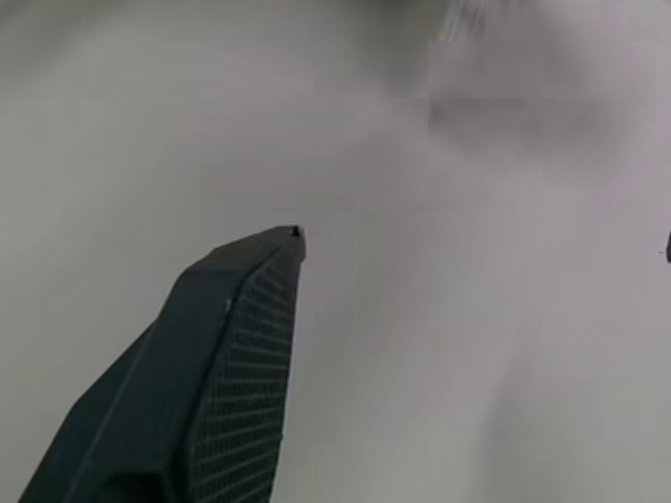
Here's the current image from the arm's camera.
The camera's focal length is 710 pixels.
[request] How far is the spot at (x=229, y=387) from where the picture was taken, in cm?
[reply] It's about 7.1 cm away.
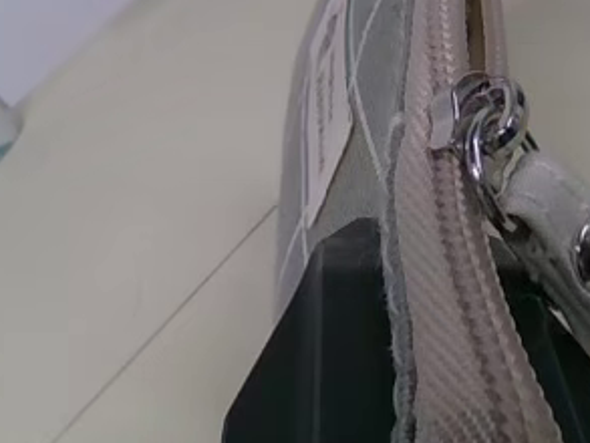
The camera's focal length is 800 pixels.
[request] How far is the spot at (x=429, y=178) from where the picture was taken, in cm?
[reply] It's about 7.2 cm away.
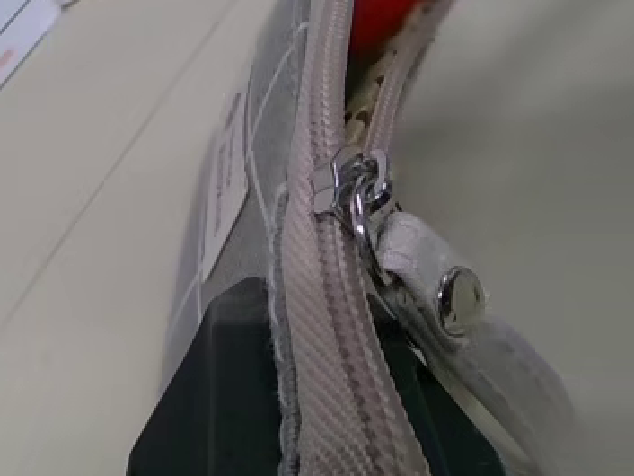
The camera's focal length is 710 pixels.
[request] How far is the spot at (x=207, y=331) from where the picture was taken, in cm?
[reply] It's about 7.3 cm away.
